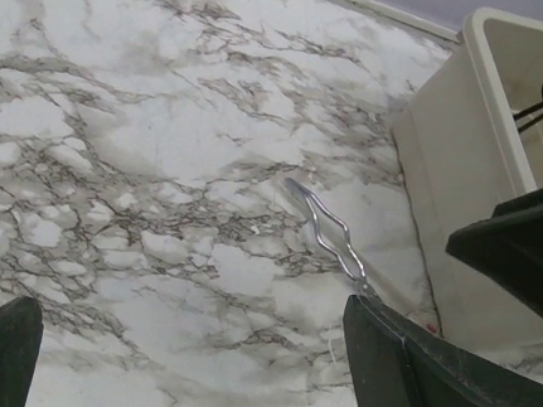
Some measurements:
Length of the straight line joining the spot at x=507, y=358 and the spot at x=454, y=192, in centimeters?

My estimate is 18 cm.

Of the spot at x=407, y=366 and the spot at x=454, y=192, which sits deeper in the scene?

The spot at x=454, y=192 is farther.

Next: the spot at x=323, y=376 or the spot at x=444, y=135, which is closer to the camera?

Pretty sure it's the spot at x=323, y=376.

Need to know if the spot at x=507, y=358 is further from the camera than the spot at x=57, y=295. True or false?

true

Give me the range from the camera to the spot at x=97, y=0. In centimeters, please.

It's about 50 cm away.

What's the spatial distance between the spot at x=57, y=295 and the spot at x=444, y=135, in centimeters?

35 cm or so.

